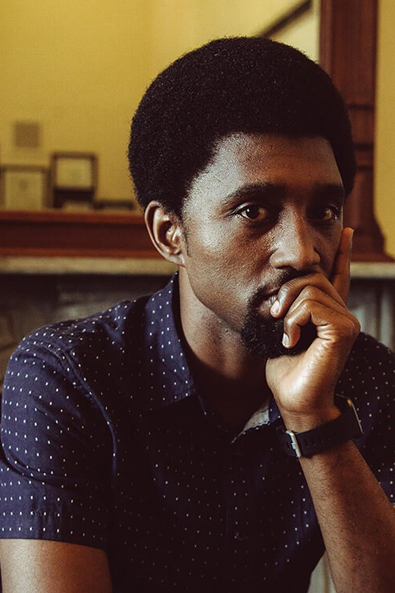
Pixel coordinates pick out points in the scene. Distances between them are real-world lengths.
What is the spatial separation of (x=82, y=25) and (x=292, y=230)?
3.32 m

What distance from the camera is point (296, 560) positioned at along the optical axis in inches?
43.1

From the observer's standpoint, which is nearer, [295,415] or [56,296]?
[295,415]

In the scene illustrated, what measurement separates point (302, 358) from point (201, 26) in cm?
264

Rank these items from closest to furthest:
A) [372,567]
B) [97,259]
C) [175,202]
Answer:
[372,567] → [175,202] → [97,259]

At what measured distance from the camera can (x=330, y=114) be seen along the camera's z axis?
1094mm

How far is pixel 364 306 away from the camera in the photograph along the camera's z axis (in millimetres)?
2212

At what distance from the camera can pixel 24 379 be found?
103cm

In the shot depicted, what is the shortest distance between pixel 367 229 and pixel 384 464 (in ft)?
3.77

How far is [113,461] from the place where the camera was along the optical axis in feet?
3.33

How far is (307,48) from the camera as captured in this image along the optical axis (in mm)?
2385

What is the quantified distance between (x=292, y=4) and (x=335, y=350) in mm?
1772

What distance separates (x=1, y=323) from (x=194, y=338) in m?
1.23

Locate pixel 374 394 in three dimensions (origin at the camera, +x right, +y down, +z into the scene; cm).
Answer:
(25, 14, 117)

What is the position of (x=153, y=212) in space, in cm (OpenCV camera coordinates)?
(-6, -12, 119)

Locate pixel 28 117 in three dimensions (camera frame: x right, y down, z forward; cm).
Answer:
(-78, -83, 400)

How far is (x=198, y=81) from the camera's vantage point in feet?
3.56

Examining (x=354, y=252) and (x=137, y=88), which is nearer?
(x=354, y=252)

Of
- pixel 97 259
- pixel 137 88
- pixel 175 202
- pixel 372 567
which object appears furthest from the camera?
pixel 137 88

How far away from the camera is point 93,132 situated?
13.1ft

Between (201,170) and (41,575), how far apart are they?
523 mm

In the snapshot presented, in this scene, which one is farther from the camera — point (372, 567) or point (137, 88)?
point (137, 88)

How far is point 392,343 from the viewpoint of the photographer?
2.17m
